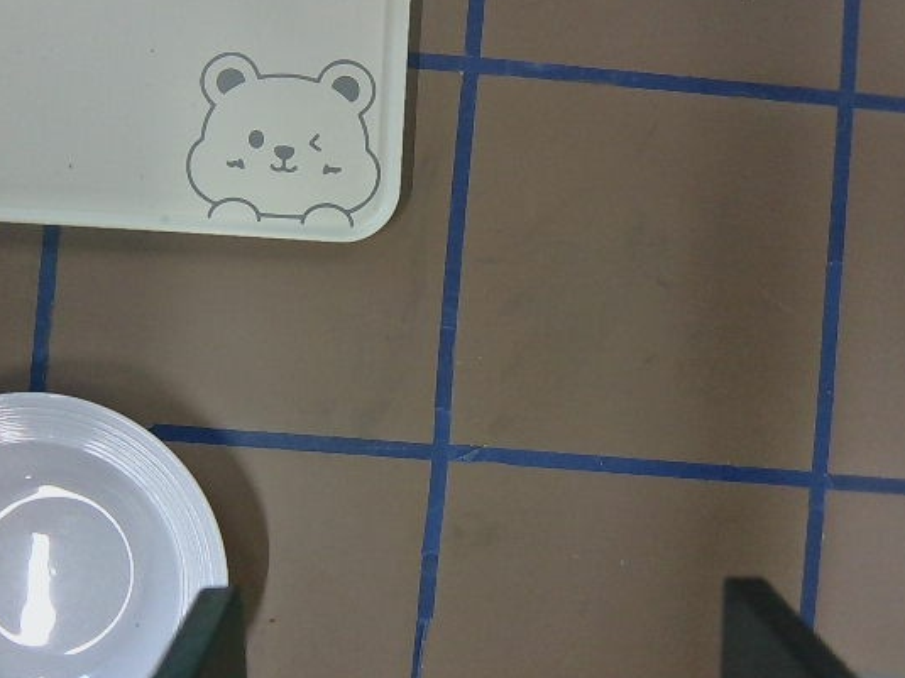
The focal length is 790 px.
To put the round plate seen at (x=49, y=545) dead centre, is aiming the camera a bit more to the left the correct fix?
yes
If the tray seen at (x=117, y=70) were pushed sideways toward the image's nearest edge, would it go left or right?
left
